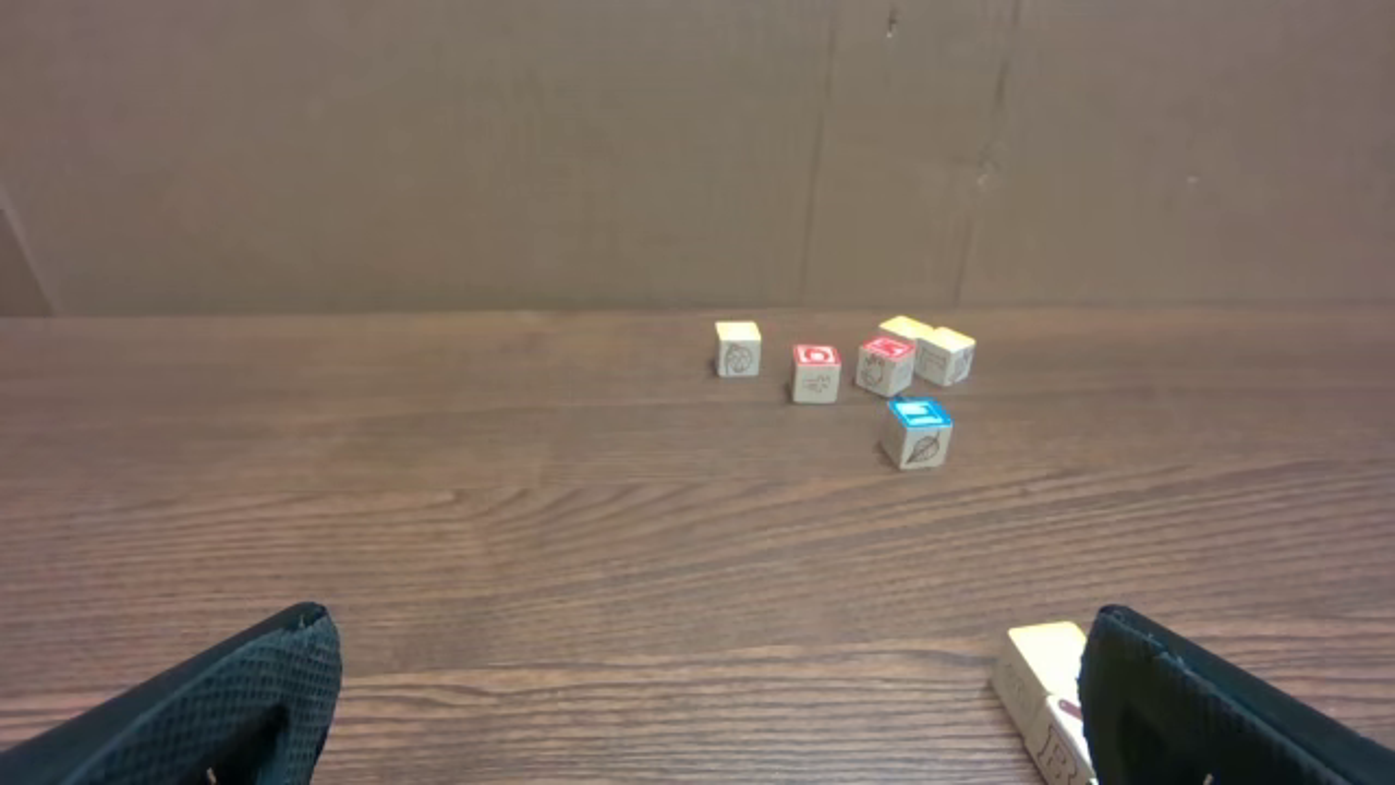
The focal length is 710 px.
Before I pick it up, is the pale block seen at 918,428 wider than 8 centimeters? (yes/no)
no

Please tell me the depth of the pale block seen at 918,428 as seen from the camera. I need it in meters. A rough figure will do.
~0.41 meters

